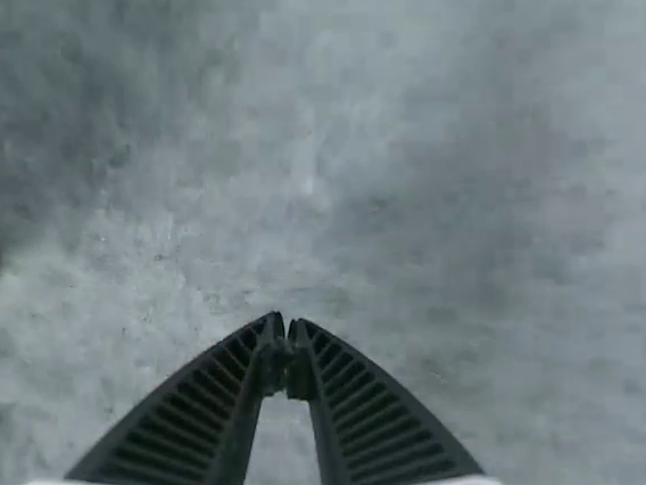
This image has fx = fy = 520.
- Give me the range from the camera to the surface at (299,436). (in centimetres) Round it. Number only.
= 21
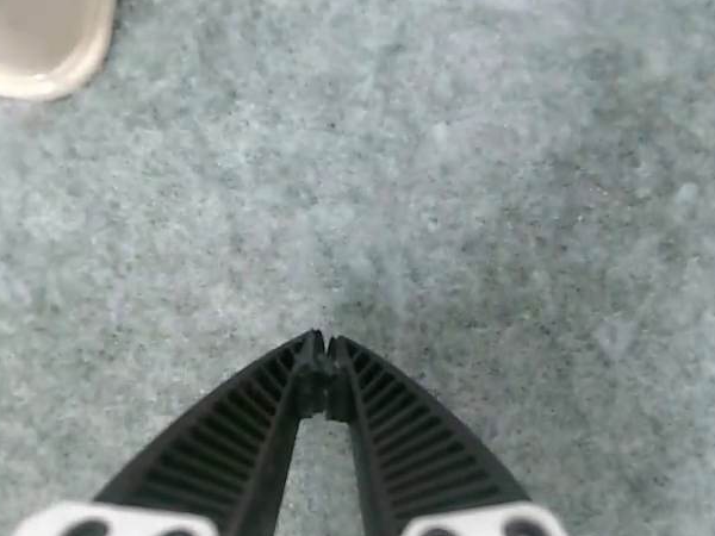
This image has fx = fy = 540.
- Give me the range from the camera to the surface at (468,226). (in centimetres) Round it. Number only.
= 14
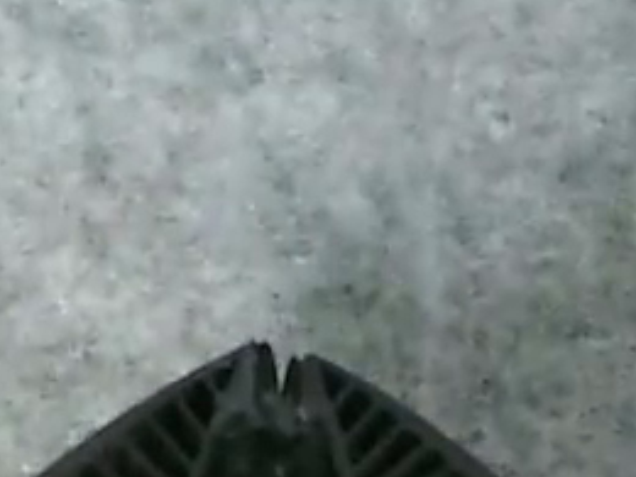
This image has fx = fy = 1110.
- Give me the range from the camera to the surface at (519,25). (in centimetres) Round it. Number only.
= 14
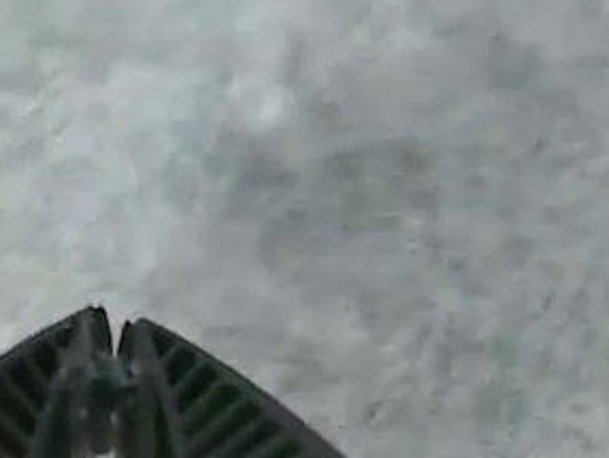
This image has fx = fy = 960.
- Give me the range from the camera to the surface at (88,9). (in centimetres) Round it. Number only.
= 17
